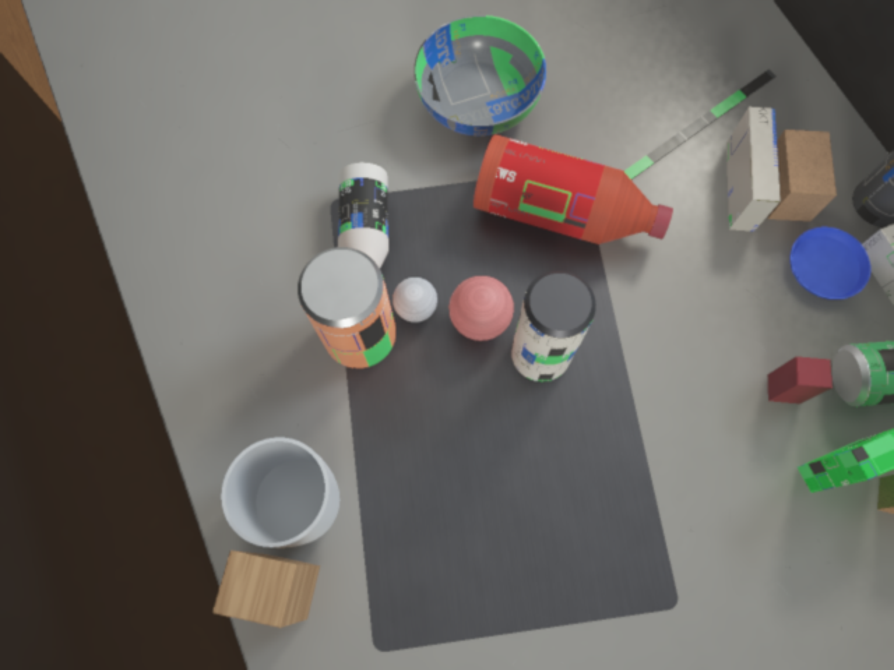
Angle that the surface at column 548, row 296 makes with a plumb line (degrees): 90
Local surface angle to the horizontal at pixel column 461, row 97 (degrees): 0
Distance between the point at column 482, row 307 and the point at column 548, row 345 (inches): 3.4
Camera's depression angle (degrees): 72
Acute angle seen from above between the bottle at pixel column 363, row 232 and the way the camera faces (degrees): 0
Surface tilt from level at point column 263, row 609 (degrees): 0
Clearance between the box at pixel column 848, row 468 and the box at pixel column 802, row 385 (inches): 1.8
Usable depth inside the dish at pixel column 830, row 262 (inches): 0.3
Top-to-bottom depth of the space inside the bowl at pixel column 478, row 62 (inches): 1.7
